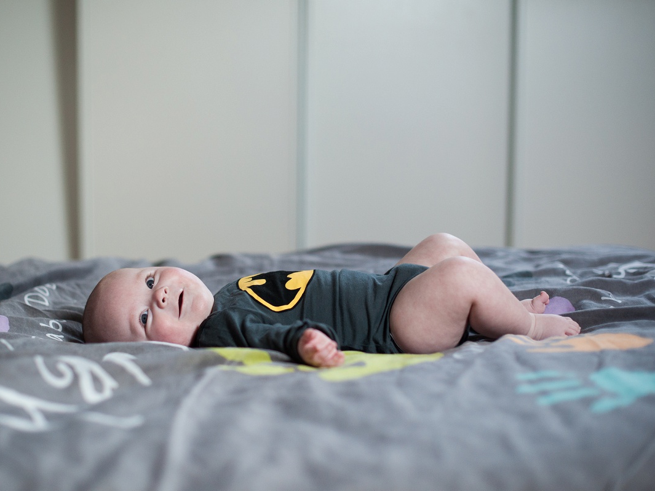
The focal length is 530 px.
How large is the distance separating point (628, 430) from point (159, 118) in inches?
115

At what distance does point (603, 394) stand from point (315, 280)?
51cm

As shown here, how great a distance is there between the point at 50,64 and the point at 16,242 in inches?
41.1

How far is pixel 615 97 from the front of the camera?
3.07m

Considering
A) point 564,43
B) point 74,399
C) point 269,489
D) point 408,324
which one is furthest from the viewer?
point 564,43

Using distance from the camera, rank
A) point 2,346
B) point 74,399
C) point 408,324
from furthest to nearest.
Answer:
point 408,324 → point 2,346 → point 74,399

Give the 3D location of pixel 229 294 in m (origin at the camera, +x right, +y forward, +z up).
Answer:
(-0.18, 0.99, -0.09)

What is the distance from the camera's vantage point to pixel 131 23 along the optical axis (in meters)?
2.92

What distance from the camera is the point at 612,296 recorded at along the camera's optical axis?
108 centimetres

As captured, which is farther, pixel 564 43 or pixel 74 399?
pixel 564 43

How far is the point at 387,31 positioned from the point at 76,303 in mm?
2460

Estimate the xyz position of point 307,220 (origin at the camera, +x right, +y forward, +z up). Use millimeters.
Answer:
(-120, 3131, 144)

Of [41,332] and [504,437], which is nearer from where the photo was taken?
[504,437]

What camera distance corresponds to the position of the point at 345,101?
122 inches

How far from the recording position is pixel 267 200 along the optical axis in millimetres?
3103

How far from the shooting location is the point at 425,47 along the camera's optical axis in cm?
305

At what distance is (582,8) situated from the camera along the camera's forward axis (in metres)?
3.06

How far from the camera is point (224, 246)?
3103 mm

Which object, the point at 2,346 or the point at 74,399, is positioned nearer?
the point at 74,399

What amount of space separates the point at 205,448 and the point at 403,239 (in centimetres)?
272

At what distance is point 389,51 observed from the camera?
10.0 ft

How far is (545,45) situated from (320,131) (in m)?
1.36

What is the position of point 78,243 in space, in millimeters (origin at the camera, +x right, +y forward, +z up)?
(-1467, 3105, 14)
